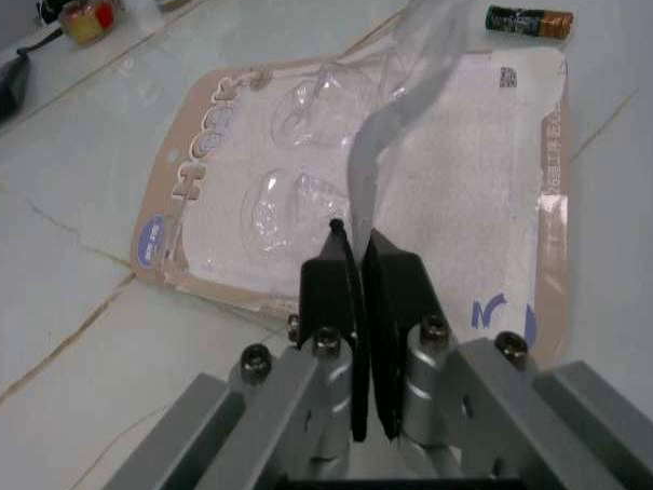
The depth of the surface at column 72, row 429 is 142 millimeters.
The camera sees the small battery at column 528, row 24 at a depth of 193 millimeters.
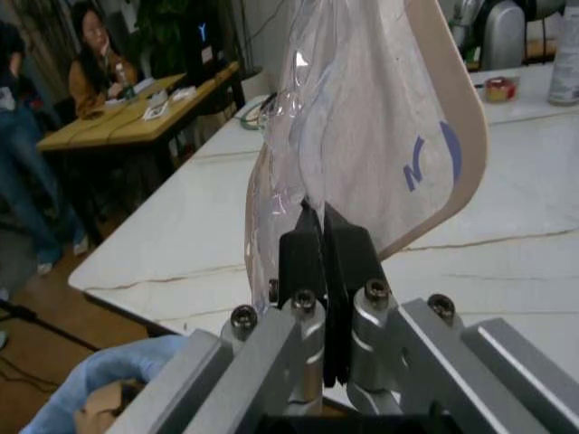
The depth of the pack at column 380, row 136 is 129 millimeters.
The camera sees the surface at column 100, row 334 at a depth of 1621 millimeters.
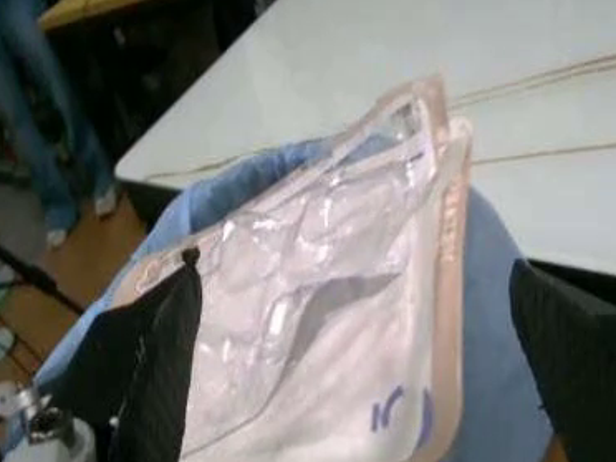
The depth of the surface at column 24, row 310 is 2145 millimeters.
The camera sees the surface at column 115, row 242 at a depth of 2264 millimeters.
